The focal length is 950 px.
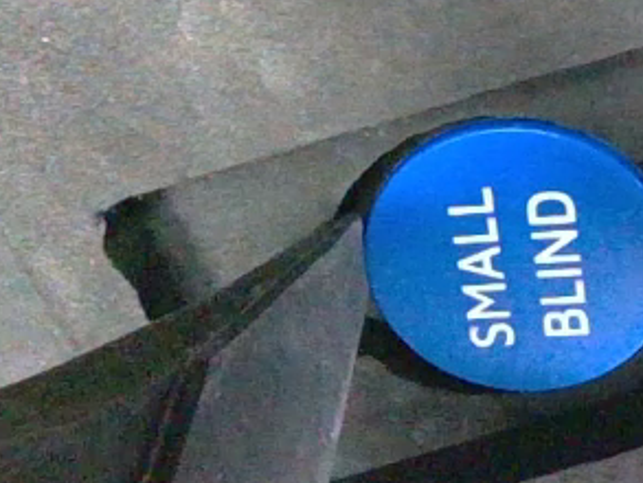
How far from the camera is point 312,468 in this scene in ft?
0.442

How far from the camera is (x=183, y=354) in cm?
10.0

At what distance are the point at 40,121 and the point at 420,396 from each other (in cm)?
7.4

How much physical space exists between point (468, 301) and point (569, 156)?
0.029m

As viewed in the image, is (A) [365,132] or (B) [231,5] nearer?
(B) [231,5]

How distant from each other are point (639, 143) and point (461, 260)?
32 mm

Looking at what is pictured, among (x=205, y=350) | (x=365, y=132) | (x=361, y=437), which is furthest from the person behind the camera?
(x=361, y=437)

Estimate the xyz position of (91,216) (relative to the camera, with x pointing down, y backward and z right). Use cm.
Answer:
(-0.4, -13.2, -2.8)

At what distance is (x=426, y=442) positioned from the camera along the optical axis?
0.548ft

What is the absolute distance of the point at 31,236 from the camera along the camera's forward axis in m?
0.134

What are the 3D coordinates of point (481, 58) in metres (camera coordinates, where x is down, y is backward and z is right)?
(-0.023, -0.117, 0.020)

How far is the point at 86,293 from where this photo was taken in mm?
138

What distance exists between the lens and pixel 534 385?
15.5 centimetres

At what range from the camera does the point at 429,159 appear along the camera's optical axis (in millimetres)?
139

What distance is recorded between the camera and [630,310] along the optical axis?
0.144 m

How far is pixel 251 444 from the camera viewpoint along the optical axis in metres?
0.110

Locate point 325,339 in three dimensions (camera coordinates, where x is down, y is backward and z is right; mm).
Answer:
(13, -139, 1)

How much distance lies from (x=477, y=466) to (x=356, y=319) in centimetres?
3.3

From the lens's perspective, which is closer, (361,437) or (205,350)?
(205,350)

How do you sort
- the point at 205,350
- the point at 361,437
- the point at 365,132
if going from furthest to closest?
the point at 361,437
the point at 365,132
the point at 205,350

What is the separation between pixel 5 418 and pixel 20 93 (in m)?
0.052

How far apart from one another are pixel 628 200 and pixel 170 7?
68mm
